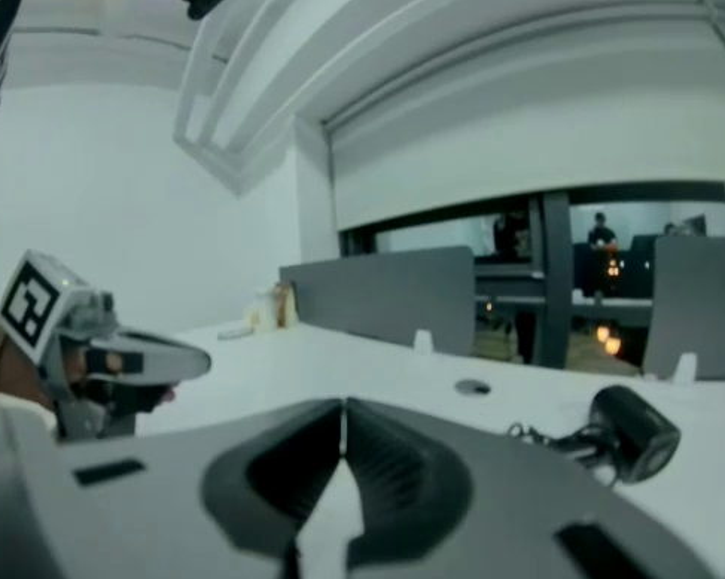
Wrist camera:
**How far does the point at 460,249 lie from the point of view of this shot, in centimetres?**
44.1cm

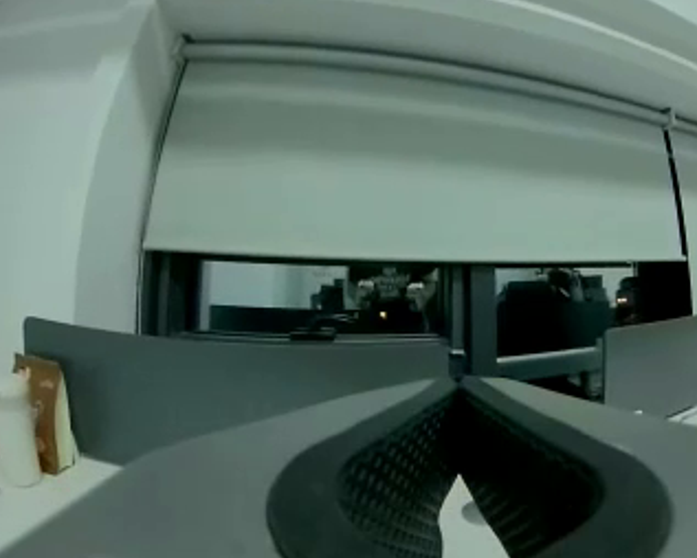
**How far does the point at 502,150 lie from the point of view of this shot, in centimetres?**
84.1cm

